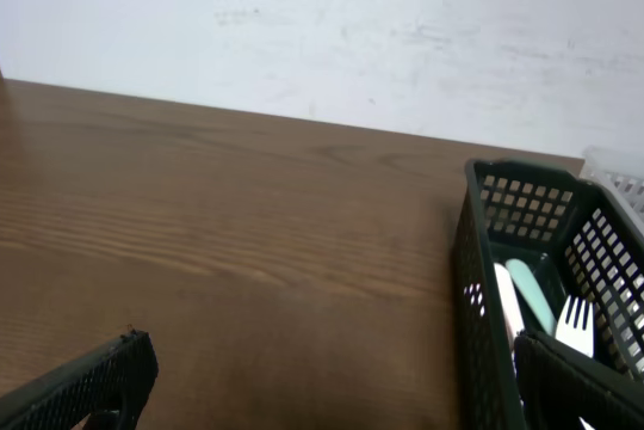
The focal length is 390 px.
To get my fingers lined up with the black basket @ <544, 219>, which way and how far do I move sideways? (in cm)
right by 20.7 cm
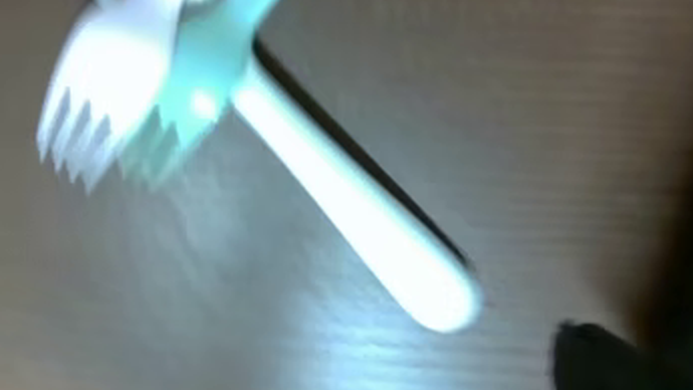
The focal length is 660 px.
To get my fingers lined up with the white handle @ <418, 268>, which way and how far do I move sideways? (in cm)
right by 5.2 cm
